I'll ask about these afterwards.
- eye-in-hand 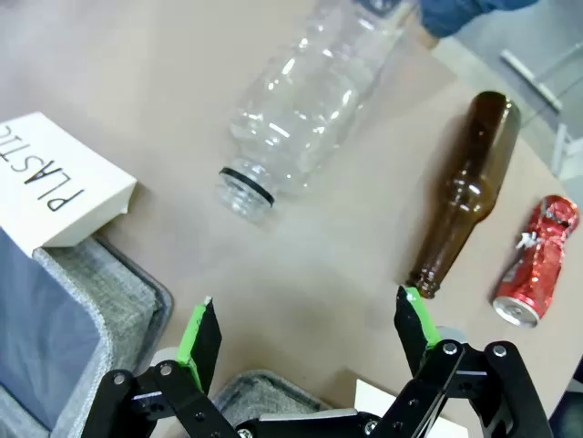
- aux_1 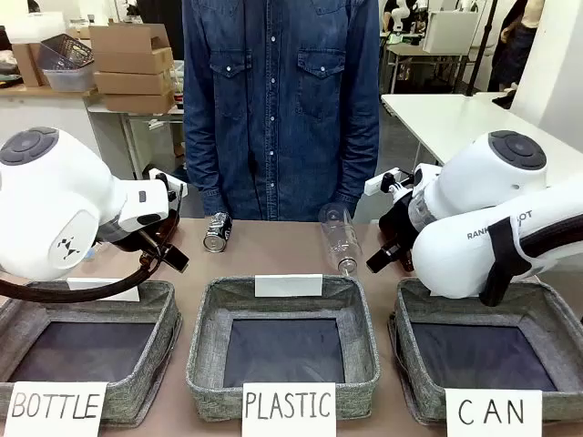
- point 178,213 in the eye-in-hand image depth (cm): 24.7
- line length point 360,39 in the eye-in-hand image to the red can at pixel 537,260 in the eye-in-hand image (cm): 26.5
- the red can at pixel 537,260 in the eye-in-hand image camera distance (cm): 24.0
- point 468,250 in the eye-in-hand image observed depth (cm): 27.2
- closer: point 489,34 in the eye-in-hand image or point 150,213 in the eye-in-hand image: point 150,213 in the eye-in-hand image
